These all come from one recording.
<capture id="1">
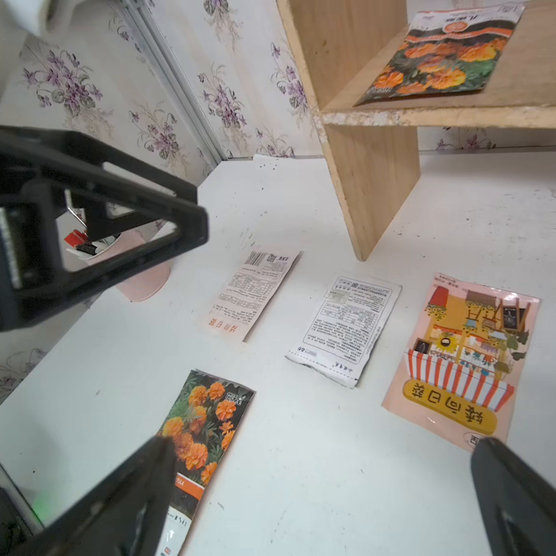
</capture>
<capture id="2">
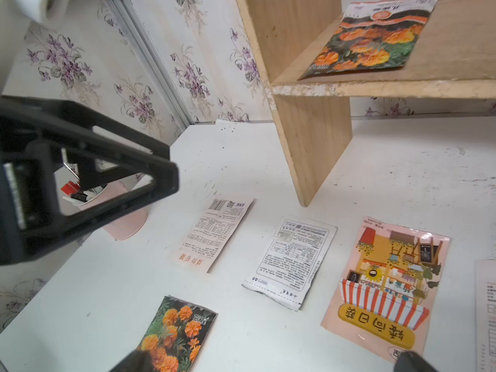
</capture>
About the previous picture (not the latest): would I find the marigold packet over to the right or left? right
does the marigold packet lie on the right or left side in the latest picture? right
